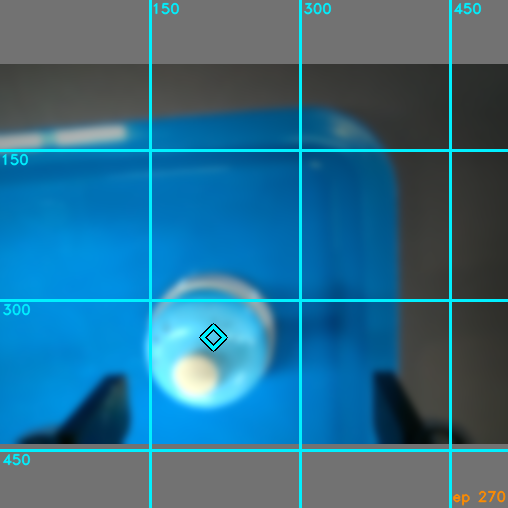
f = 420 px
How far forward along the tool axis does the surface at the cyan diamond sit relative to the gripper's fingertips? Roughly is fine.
2 cm.
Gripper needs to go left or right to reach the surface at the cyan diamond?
Left.
